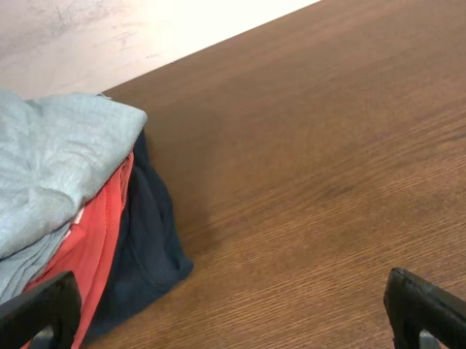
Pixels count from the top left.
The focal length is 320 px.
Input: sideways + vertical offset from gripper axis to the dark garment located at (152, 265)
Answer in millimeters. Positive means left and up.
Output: 60, -89
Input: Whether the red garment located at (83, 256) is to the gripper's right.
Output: no
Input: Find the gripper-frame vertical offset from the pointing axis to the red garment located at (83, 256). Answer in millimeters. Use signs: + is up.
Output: -71
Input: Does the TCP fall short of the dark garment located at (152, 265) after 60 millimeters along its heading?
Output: yes
